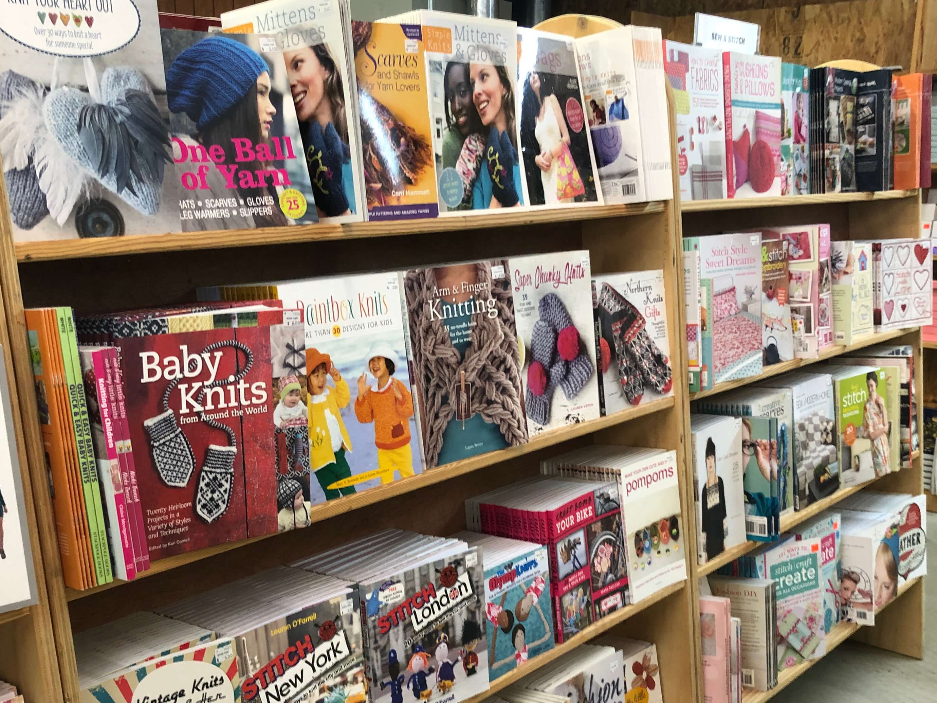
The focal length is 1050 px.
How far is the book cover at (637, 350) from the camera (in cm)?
231.8
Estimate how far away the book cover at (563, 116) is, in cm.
211.7
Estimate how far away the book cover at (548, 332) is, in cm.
212.3
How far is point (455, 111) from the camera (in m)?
1.926
